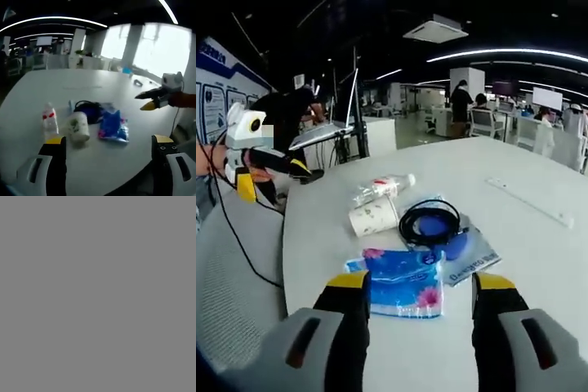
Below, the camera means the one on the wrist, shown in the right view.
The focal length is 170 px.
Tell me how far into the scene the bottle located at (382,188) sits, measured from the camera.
39.5 centimeters
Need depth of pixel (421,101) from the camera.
497.1 centimeters
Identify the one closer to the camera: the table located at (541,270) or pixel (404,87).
The table located at (541,270)
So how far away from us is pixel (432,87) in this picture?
489.6 centimeters
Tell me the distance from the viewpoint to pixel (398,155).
73.7 centimeters
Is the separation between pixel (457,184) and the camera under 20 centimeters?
No
